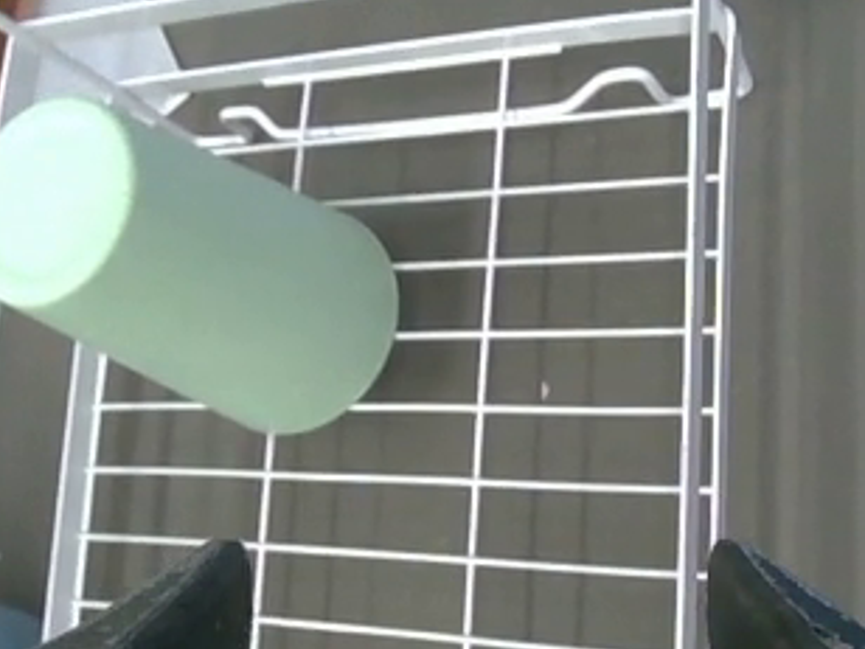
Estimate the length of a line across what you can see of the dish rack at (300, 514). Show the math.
Physical span ≈ 26.8 cm
Edges: (54, 546), (723, 460)
Apparent span = √((723 - 54)² + (546 - 460)²) = 675 px
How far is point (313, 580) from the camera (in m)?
0.443
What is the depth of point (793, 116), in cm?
40.1
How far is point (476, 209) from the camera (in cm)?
44.3
